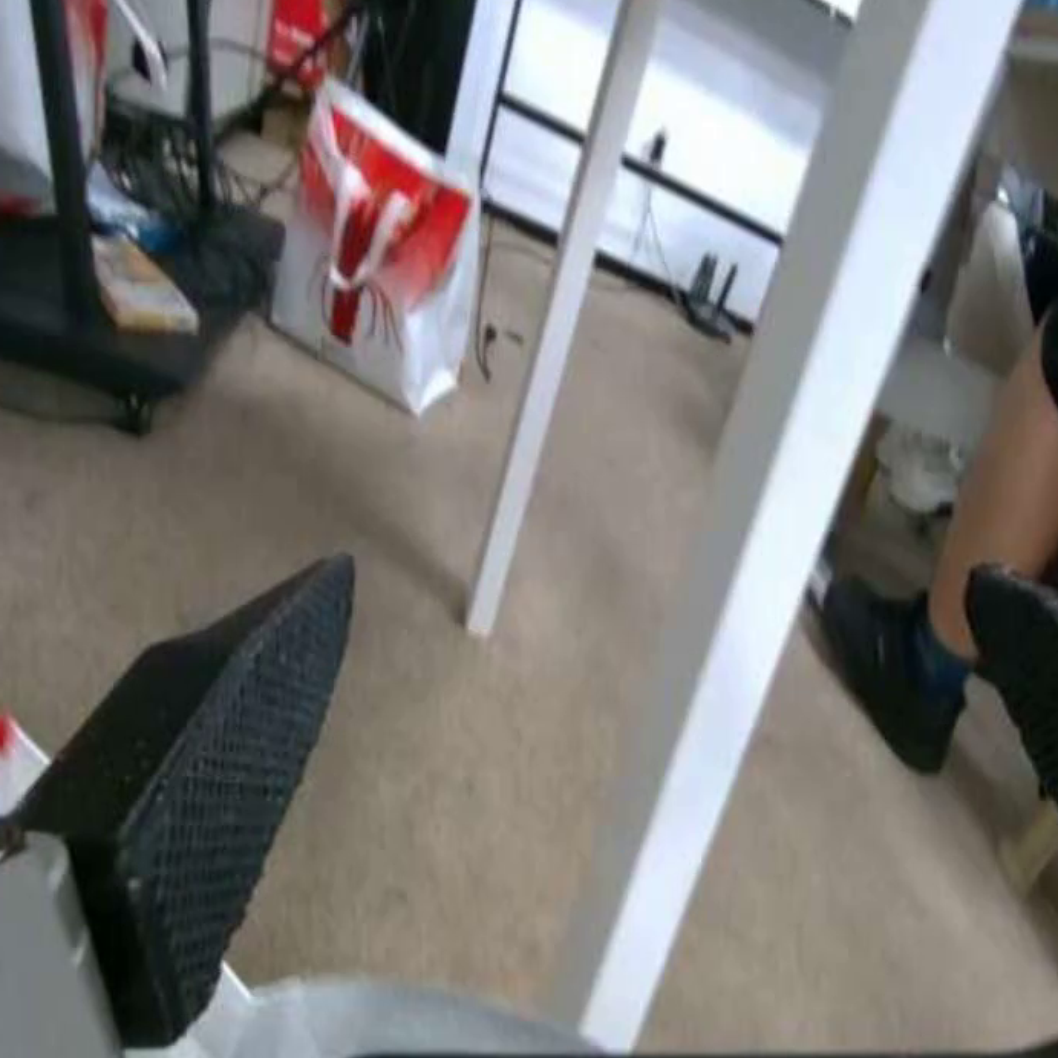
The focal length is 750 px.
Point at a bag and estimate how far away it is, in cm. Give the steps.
Location: (378, 265)
Edge pixels: (288, 229), (476, 267)
Size in pixels = sqrt((476 - 288)**2 + (267 - 229)**2) = 192 px
True size ~ 30.5 cm
Distance from the camera = focal length * true size / size in pixels = 750 * 30.5 / 192 = 119.1 cm
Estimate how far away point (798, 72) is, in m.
2.804
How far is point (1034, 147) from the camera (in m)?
1.151
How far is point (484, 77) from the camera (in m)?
2.630
